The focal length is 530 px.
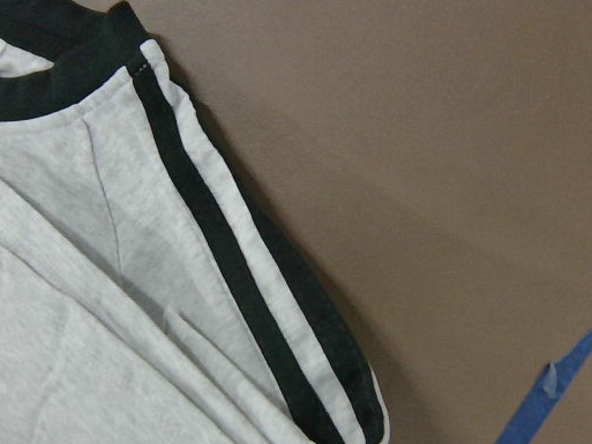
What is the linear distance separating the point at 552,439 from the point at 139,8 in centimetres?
24.3

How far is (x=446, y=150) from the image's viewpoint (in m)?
0.206

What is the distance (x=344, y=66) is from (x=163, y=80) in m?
0.078

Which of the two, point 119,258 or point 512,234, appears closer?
point 512,234

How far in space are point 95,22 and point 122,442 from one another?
186 millimetres

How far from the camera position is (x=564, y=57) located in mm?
198

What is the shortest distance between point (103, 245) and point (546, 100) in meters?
0.191

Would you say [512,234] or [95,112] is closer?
[512,234]

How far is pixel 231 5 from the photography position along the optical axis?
0.744ft

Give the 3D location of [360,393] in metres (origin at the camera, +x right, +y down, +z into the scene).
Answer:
(0.025, 0.067, 0.207)

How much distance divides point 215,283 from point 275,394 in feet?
0.170

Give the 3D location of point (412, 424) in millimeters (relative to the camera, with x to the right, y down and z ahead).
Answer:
(45, 79, 207)

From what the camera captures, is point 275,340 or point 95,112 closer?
point 275,340

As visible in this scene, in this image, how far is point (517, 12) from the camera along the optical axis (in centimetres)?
20.2

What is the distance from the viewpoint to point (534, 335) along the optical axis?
19.8 cm

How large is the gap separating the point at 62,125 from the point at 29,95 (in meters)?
0.023

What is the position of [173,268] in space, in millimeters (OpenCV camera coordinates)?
(-52, 20, 227)

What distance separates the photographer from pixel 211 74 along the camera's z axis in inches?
8.98

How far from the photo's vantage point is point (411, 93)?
210 millimetres

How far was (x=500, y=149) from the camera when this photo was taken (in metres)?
0.202

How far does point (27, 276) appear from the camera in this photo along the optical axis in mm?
246
